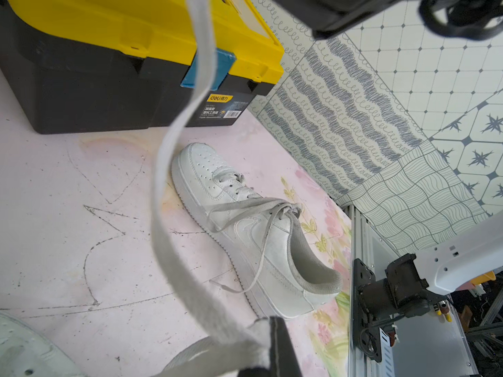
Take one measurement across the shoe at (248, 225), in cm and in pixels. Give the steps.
True span: about 26.3 cm
Edge pixels: (199, 143), (301, 314)
Apparent span = sqrt((301 - 199)^2 + (314 - 143)^2) = 199 px
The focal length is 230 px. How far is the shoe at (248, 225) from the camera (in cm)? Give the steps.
Depth = focal length * true span / apparent span = 230 * 26.3 / 199 = 30.4 cm
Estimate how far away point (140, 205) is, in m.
0.29
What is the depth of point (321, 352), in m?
0.37
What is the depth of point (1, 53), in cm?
23.8
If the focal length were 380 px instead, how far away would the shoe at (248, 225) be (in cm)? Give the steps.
Depth = focal length * true span / apparent span = 380 * 26.3 / 199 = 50.2 cm
